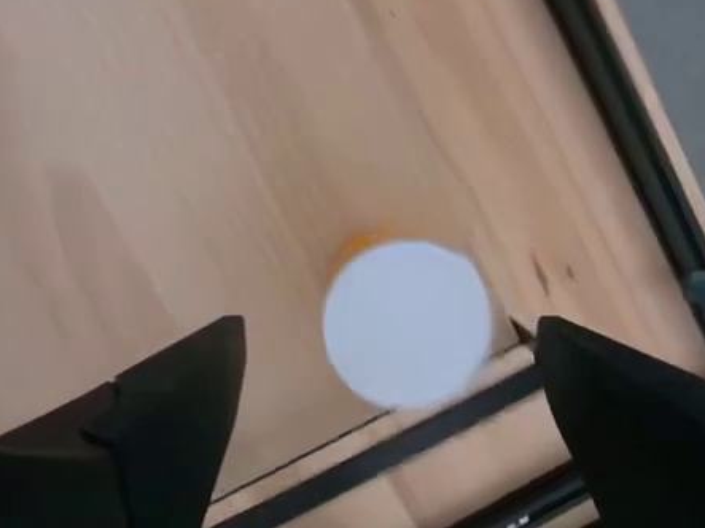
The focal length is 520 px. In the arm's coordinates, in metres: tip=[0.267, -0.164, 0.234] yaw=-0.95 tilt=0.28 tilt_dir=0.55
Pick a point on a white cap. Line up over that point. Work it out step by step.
White cap: pixel (409, 322)
Going straight down, the gripper lands at: (384, 306)
Error right in the image ≈ 0.007 m
Error up in the image ≈ -0.005 m
Image right, in the arm's axes = (cos(yaw), sin(yaw)) = (cos(-0.95), sin(-0.95)) = (0.582, -0.813)
Image up, in the arm's axes = (-sin(yaw), cos(yaw)) = (0.813, 0.582)
Move = error right × image right + error up × image up = 0.007 × (0.582, -0.813) + (-0.005) × (0.813, 0.582) = (0.000, -0.009) m
Target = tip + move = (0.267, -0.164) + (0.000, -0.009) = (0.267, -0.173) m
Length of the move = √(0.000² + (-0.009)²) = 0.009 m
Lined up already (within 0.02 m)? 0.009 < 0.02, so yes
